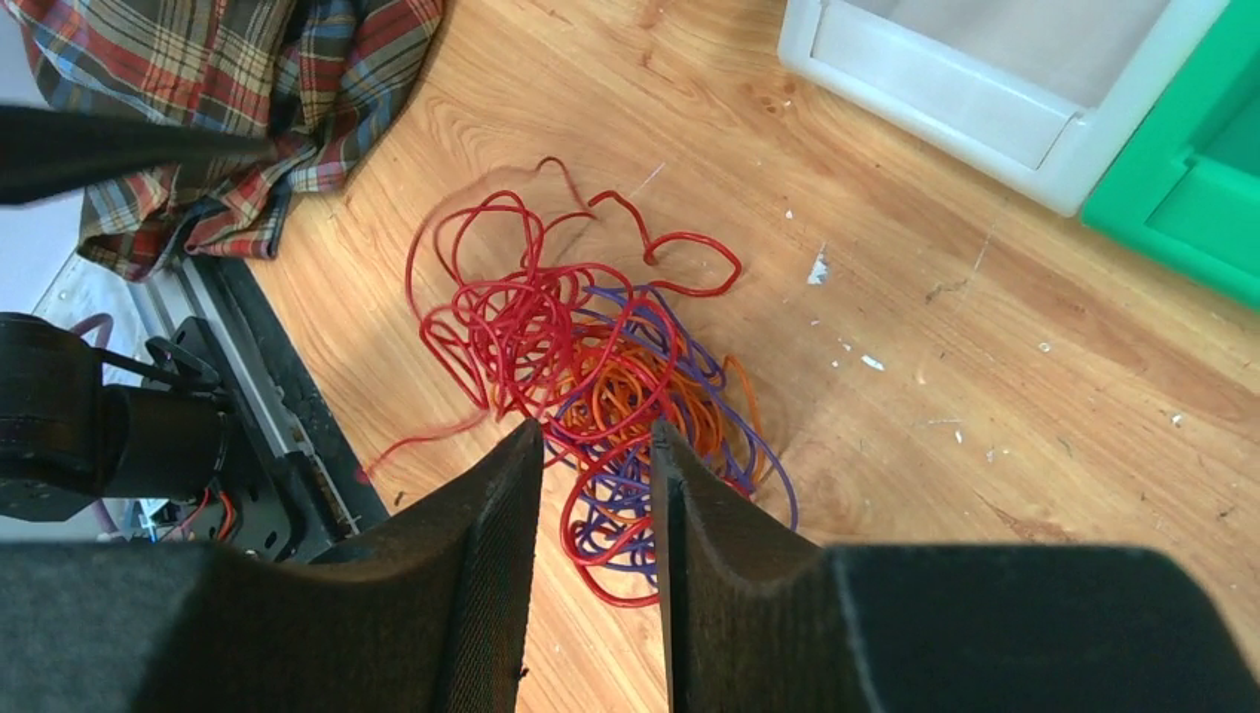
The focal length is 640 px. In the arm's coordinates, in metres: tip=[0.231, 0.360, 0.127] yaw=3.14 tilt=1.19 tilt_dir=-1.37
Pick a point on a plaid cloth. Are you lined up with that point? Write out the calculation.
Plaid cloth: at (290, 70)
Going straight down, the gripper lands at: (742, 476)
Gap right in the picture ~ -0.243 m
Gap up in the picture ~ 0.240 m
Picture right, in the arm's axes = (cos(yaw), sin(yaw)) = (cos(3.14), sin(3.14)) = (-1.000, 0.002)
Picture up, in the arm's axes = (-sin(yaw), cos(yaw)) = (-0.002, -1.000)
Move = gap right * picture right + gap up * picture up = -0.243 * (-1.000, 0.002) + 0.240 * (-0.002, -1.000) = (0.243, -0.240) m
Target = tip + move = (0.231, 0.360) + (0.243, -0.240) = (0.474, 0.120) m
Distance to move = sqrt(0.243**2 + (-0.240)**2) = 0.342 m
Lined up (within 0.02 m)? 0.342 >= 0.02, so no
